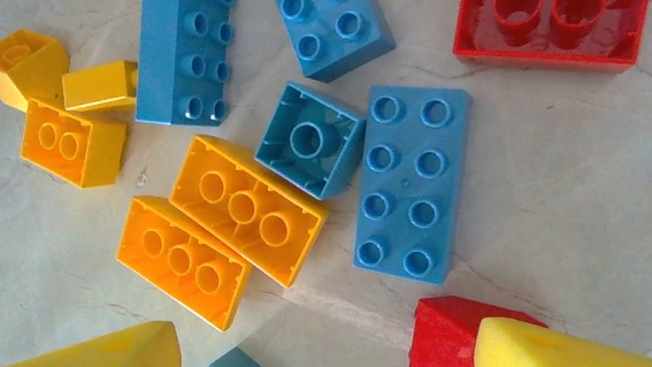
<question>Along the approach vector, what's the offset from the TCP to the hollow red brick at x=554, y=5?</question>
<answer>approx. 6.6 cm</answer>
<question>lateral offset of the hollow red brick at x=554, y=5 from the gripper fingers?</question>
<answer>right by 6.4 cm</answer>
